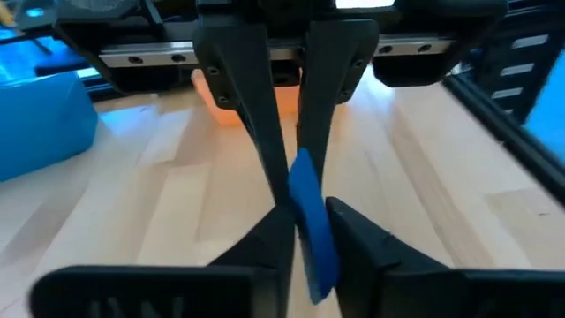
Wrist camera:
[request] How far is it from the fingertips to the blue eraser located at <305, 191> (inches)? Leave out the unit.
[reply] 0.5
